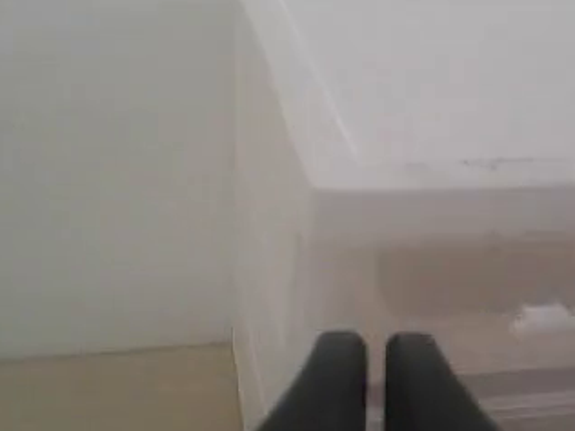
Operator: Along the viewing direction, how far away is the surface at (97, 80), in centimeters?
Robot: 48.9 centimeters
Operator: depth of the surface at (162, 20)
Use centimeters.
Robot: 47.9 centimeters
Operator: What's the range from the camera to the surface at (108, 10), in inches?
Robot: 18.6 inches
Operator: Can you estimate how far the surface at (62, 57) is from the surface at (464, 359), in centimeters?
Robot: 27.6 centimeters
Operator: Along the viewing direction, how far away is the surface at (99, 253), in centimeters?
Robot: 53.7 centimeters
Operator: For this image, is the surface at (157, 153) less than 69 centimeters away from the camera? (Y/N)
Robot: Y
